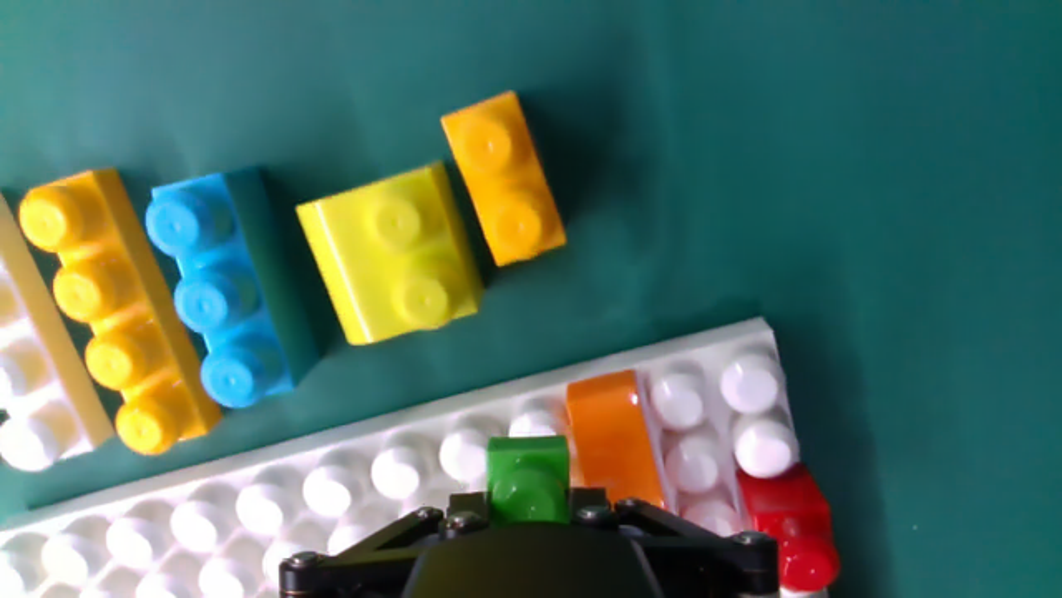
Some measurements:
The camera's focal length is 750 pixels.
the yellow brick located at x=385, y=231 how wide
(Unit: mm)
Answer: 62 mm.
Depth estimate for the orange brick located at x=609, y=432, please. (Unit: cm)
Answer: 32.3 cm.
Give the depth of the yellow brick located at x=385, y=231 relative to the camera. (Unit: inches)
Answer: 11.4 in.
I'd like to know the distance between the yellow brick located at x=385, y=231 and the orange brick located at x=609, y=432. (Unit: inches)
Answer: 5.0 in.
